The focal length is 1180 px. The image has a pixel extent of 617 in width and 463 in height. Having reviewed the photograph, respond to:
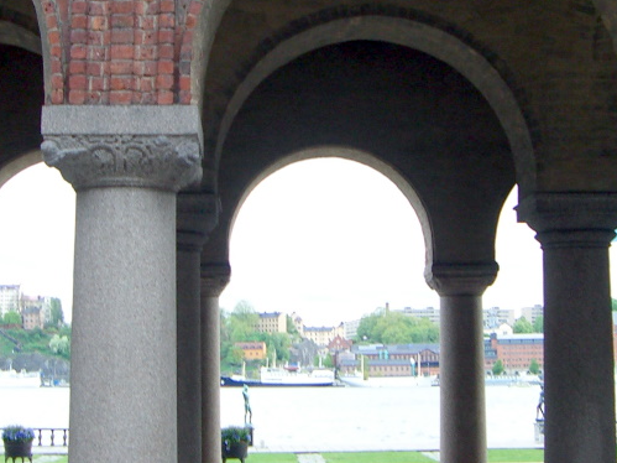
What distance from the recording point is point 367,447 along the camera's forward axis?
34.2 meters

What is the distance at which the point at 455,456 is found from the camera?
55.3 ft

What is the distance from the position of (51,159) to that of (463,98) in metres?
9.63

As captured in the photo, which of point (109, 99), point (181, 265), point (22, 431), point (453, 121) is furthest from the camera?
point (22, 431)

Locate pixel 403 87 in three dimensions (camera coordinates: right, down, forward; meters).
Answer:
(1.32, -2.00, 16.24)

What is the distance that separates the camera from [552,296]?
11.5m

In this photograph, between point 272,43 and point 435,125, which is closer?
point 272,43

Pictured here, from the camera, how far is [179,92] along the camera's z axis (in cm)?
767

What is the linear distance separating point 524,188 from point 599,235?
880 mm

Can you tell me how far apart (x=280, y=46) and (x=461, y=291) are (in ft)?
21.4

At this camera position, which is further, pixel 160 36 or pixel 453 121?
pixel 453 121

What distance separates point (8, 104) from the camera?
16.3 m

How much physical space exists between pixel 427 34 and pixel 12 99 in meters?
6.99

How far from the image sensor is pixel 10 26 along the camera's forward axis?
1161 centimetres

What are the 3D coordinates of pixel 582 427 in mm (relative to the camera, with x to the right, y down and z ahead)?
(2632, 1877, 11291)

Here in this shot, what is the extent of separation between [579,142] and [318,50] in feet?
17.8

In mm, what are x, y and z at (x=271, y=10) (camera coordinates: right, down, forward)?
(-360, -2143, 11362)

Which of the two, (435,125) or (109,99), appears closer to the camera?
(109,99)

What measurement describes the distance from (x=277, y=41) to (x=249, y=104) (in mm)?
4699

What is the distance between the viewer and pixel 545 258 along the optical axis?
11699 mm

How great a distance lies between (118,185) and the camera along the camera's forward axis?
7.65 meters

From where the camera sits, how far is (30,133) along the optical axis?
54.0 ft

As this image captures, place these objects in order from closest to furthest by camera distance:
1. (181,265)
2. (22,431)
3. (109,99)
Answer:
(109,99)
(181,265)
(22,431)
